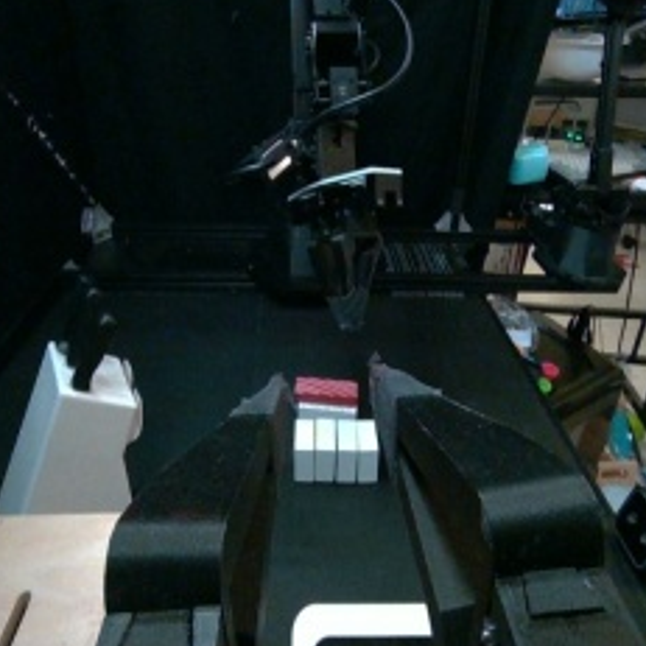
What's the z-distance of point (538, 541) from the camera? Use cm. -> 7.2 centimeters from the camera.
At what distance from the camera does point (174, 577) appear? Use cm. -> The depth is 7.0 centimeters.
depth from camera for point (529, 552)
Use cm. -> Close to 7.2 centimeters.
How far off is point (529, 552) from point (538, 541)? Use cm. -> Best guess: 0.2 centimeters.
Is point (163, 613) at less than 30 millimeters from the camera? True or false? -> False
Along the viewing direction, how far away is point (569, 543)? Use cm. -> Roughly 7.2 centimeters from the viewpoint.
